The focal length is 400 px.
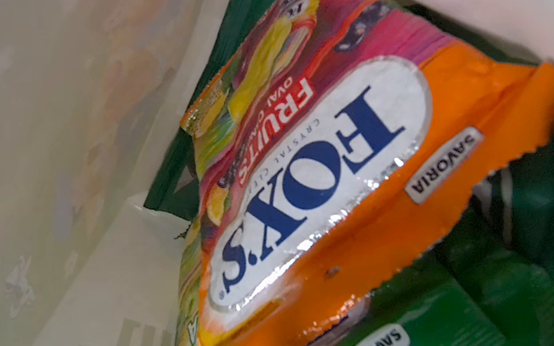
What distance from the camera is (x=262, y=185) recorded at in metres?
0.144

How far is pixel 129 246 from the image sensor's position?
270mm

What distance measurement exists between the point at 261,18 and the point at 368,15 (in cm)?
8.8

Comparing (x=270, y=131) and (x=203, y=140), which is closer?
(x=270, y=131)

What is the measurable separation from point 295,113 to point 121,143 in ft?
0.434

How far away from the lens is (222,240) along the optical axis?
159 millimetres

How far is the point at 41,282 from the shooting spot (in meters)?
0.200

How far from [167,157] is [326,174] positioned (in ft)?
0.550

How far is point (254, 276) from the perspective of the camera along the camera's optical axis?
13.8 cm

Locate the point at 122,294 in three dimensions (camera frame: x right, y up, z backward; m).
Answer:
(-0.090, -0.065, -0.243)

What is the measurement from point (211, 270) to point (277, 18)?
4.19 inches

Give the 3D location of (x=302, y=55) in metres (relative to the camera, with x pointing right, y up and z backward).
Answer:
(0.010, 0.042, -0.153)

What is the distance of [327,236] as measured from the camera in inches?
4.88

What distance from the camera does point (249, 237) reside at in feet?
0.466

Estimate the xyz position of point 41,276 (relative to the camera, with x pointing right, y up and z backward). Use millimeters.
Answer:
(-112, -45, -199)

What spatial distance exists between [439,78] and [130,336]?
8.01 inches

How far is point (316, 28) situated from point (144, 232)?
0.192 m

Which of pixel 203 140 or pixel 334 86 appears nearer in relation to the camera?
pixel 334 86

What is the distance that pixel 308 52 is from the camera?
0.151m

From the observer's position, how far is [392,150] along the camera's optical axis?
0.112 meters
